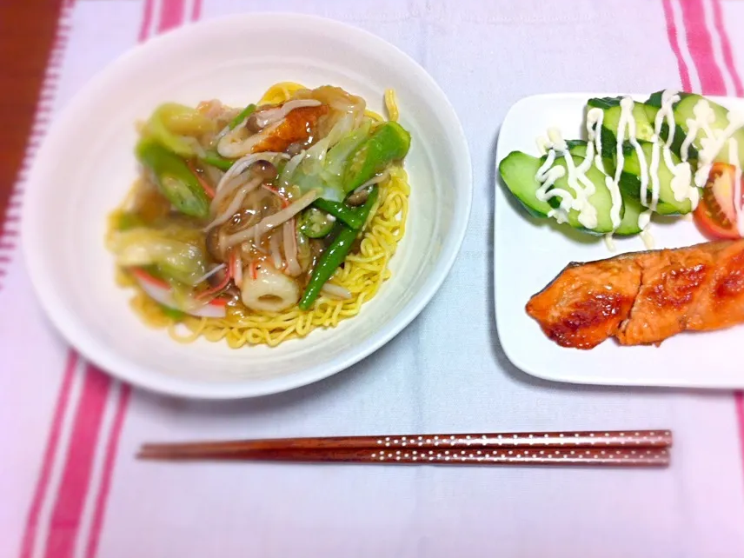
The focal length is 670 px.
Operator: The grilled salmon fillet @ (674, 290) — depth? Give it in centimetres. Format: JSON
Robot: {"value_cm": 29.8}
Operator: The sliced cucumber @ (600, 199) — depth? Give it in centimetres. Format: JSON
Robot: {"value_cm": 31.0}
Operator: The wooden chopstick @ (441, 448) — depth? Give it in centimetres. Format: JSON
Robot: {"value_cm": 28.4}
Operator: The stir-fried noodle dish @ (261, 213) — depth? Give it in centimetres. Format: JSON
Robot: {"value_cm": 29.0}
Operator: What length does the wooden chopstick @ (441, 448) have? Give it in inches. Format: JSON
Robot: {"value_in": 8.8}
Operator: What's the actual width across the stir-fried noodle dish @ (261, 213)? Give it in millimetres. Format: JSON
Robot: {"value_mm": 139}
